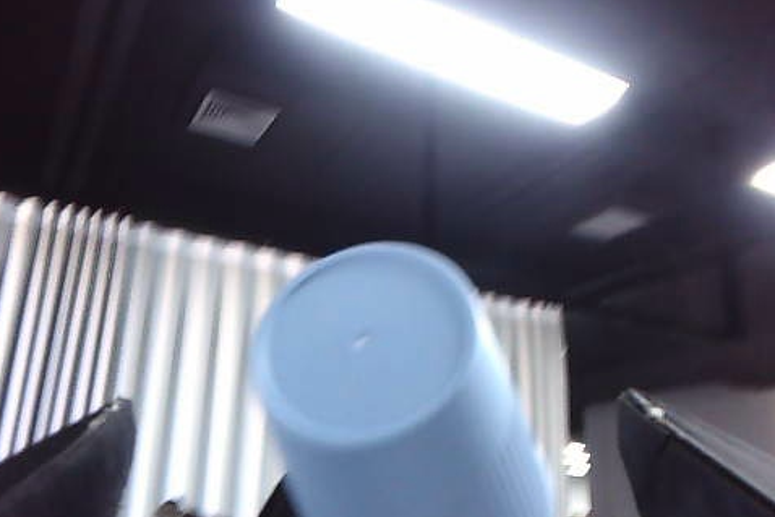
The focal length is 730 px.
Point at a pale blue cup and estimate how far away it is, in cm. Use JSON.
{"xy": [420, 480], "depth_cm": 15.5}
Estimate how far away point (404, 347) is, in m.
0.163
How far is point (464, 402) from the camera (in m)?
0.154
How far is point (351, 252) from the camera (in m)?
0.185
